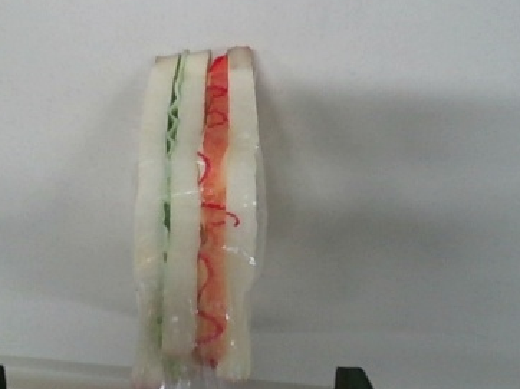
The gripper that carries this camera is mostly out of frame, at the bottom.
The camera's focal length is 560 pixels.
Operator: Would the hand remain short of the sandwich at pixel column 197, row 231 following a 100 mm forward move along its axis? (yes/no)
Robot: No
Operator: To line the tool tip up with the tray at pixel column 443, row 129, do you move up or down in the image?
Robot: Up
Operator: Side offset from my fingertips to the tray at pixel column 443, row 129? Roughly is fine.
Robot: 121 mm to the right
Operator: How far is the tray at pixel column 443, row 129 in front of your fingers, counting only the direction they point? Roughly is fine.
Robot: 113 mm
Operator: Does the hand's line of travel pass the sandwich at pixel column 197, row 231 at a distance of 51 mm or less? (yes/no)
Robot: Yes
